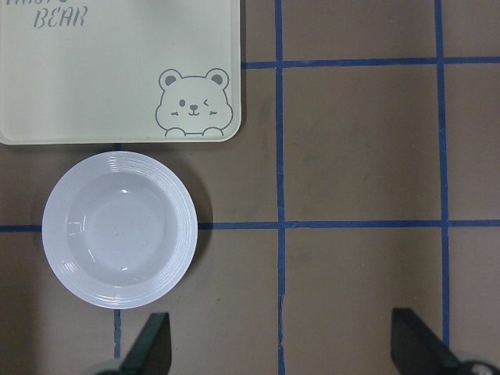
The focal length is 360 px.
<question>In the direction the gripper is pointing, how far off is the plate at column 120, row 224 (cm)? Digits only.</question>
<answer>37.6</answer>
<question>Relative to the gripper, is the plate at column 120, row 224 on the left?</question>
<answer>yes</answer>
